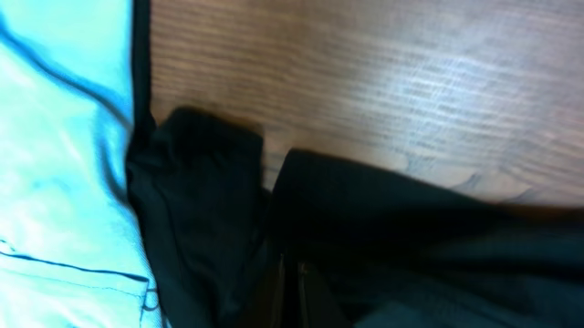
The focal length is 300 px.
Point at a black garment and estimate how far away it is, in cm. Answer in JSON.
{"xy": [411, 256], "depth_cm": 17.2}
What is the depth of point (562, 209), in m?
0.160
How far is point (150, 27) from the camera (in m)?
0.168
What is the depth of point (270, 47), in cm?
16.2
